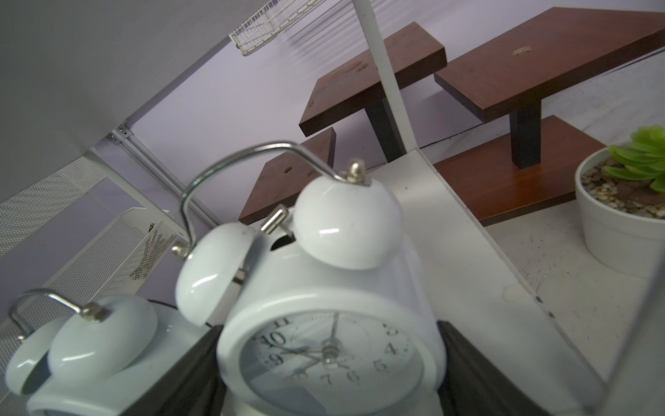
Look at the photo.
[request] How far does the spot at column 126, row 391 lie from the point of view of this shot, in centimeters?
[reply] 10.1cm or so.
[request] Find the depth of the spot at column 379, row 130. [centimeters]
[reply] Looks like 31.2cm.
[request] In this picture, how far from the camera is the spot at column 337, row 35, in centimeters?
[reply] Its depth is about 41.0cm.
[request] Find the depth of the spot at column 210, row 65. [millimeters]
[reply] Its depth is about 470mm.
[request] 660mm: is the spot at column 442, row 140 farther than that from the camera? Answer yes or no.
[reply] no
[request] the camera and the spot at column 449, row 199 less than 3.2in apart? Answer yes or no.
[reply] no
